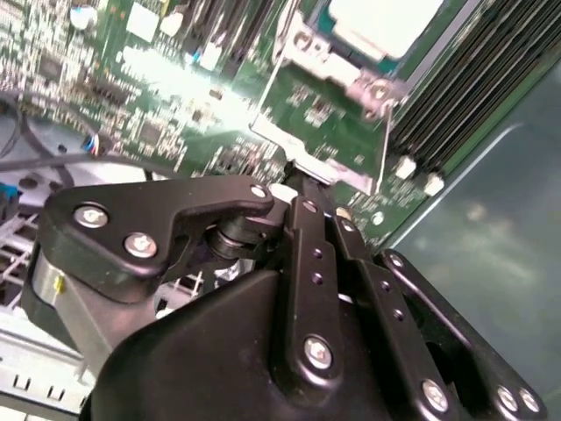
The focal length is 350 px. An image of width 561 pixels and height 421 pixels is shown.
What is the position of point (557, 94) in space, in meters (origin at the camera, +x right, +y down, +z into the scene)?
(0.134, -0.055, 0.165)

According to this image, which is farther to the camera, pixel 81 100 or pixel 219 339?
pixel 81 100

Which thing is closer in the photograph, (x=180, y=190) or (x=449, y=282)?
(x=180, y=190)

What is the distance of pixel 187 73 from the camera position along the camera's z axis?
0.596 ft

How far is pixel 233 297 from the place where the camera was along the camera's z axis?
0.255 feet

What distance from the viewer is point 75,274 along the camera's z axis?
0.070m

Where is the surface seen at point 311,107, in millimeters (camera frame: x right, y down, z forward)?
(18, -55, 189)

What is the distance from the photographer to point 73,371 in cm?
18.7

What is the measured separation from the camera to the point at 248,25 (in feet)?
0.546

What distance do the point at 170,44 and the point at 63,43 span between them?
5.5 centimetres

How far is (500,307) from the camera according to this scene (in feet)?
0.525

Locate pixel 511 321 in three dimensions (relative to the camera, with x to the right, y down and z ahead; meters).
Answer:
(0.112, 0.055, 0.166)

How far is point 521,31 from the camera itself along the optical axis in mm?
164

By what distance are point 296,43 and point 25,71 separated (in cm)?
14.5

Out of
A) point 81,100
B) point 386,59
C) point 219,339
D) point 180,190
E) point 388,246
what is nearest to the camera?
point 219,339

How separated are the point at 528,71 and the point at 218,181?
0.168 meters

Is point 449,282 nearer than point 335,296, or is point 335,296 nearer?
point 335,296

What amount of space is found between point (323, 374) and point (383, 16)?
0.156 meters

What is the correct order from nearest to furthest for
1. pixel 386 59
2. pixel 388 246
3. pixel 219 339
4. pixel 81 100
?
1. pixel 219 339
2. pixel 386 59
3. pixel 81 100
4. pixel 388 246

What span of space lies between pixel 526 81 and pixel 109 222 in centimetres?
20.4

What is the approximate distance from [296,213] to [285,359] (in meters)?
0.059

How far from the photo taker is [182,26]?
156 millimetres

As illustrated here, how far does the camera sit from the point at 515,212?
0.515ft
